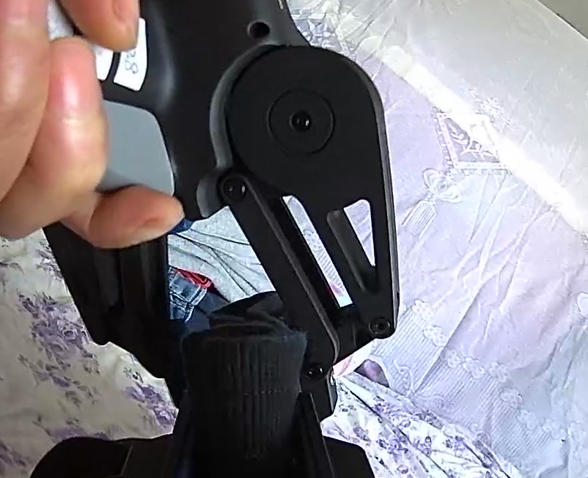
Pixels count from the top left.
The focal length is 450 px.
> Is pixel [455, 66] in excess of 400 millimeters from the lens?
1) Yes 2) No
1
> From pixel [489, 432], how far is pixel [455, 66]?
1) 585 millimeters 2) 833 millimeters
2
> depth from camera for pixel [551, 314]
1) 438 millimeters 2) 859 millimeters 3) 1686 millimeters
2
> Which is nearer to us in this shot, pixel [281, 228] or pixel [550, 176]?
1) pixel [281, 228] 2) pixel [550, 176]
1
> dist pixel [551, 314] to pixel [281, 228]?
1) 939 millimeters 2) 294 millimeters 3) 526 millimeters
1
